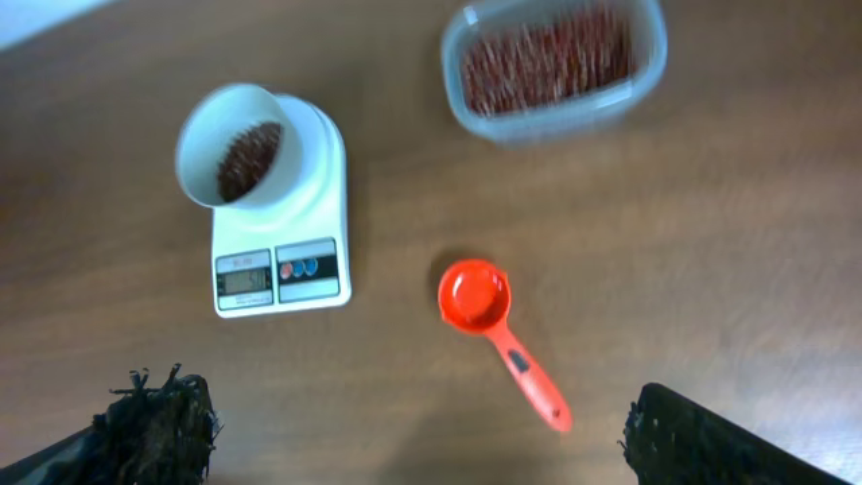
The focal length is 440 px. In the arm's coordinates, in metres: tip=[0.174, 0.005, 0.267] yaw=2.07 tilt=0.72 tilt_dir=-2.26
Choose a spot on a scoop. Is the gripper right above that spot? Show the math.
Scoop: pixel (474, 295)
Going straight down, the gripper lands at: (535, 359)
Offset right in the picture ≈ -0.047 m
Offset up in the picture ≈ 0.051 m
Picture right, in the arm's axes = (cos(yaw), sin(yaw)) = (cos(2.07), sin(2.07)) = (-0.479, 0.878)
Picture up, in the arm's axes = (-sin(yaw), cos(yaw)) = (-0.878, -0.479)
Move = offset right · picture right + offset up · picture up = -0.047 · (-0.479, 0.878) + 0.051 · (-0.878, -0.479) = (-0.022, -0.066) m
Goal = tip + move = (0.174, 0.005) + (-0.022, -0.066) = (0.152, -0.061) m
Distance to move = √((-0.022)² + (-0.066)²) = 0.070 m
Lined up (within 0.02 m)? 0.070 ≥ 0.02, so no
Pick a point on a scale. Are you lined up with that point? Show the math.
Scale: pixel (279, 241)
Going straight down, the gripper lands at: (535, 359)
Offset right in the picture ≈ -0.241 m
Offset up in the picture ≈ 0.109 m
Picture right, in the arm's axes = (cos(yaw), sin(yaw)) = (cos(2.07), sin(2.07)) = (-0.479, 0.878)
Picture up, in the arm's axes = (-sin(yaw), cos(yaw)) = (-0.878, -0.479)
Move = offset right · picture right + offset up · picture up = -0.241 · (-0.479, 0.878) + 0.109 · (-0.878, -0.479) = (0.020, -0.264) m
Goal = tip + move = (0.174, 0.005) + (0.020, -0.264) = (0.194, -0.259) m
Distance to move = √(0.020² + (-0.264)²) = 0.265 m
Lined up (within 0.02 m)? 0.265 ≥ 0.02, so no
